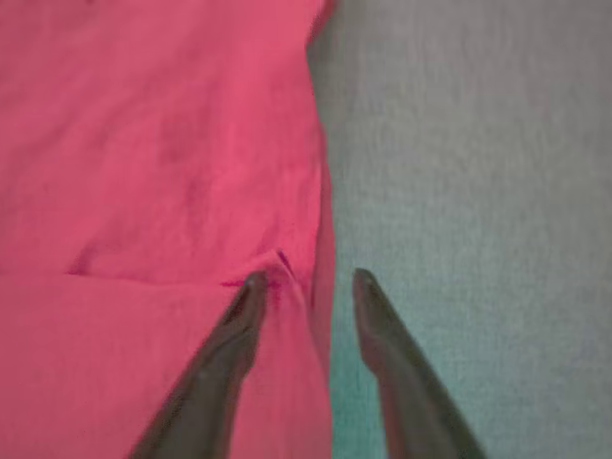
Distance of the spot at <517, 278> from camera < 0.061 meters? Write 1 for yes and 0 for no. 0
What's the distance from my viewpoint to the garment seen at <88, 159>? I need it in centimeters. Its depth is about 12.5 centimeters.
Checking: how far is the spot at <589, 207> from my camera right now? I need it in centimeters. Close to 14.1 centimeters.
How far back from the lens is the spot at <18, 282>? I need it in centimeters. Roughly 11.9 centimeters from the viewpoint.
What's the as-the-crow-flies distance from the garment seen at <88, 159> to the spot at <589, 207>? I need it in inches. About 8.5 inches, straight-line.
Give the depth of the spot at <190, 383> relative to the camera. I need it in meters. Roughly 0.067 meters.
